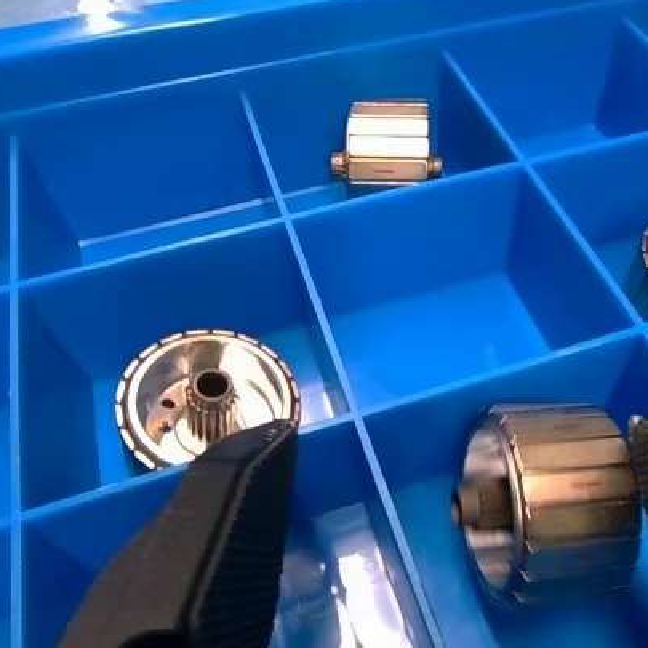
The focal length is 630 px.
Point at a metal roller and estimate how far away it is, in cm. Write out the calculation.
Pixel: (548, 511)
Edges: (547, 405), (547, 600)
Size in pixels = 600 - 405 = 195 px
Real size: about 3.3 cm
Depth = focal length * real size / size in pixels = 630 * 3.3 / 195 = 10.7 cm
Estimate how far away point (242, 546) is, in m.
0.073
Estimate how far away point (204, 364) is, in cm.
13.0
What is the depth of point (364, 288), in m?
0.159
